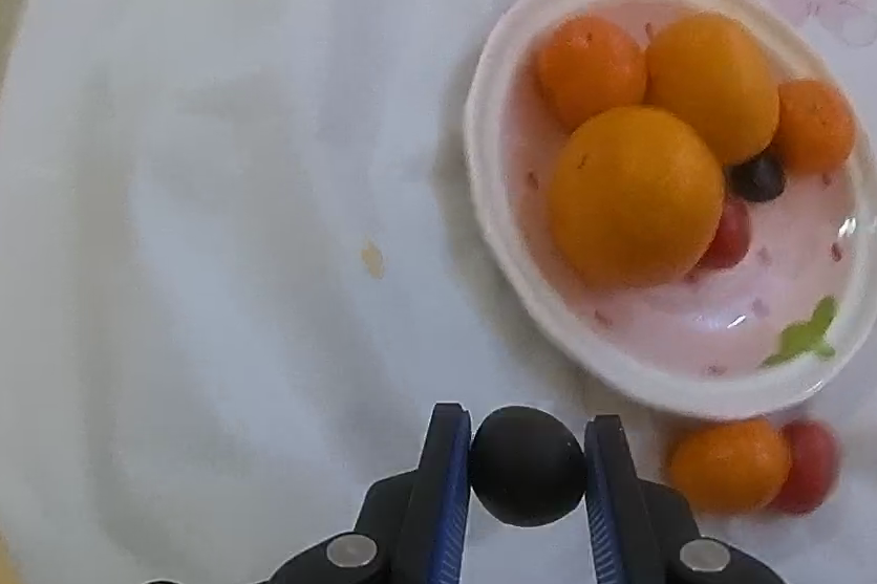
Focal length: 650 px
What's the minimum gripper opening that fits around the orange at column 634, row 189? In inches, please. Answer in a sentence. The true width of the orange at column 634, row 189 is 2.3 inches.
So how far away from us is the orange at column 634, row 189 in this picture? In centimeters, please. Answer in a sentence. From the lens, the orange at column 634, row 189 is about 20.2 centimeters away.
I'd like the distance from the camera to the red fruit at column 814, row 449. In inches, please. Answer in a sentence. Relative to the camera, the red fruit at column 814, row 449 sits at a depth of 9.0 inches.
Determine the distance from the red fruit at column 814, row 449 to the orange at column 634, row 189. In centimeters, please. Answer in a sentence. The orange at column 634, row 189 lies at a distance from the red fruit at column 814, row 449 of about 12.7 centimeters.
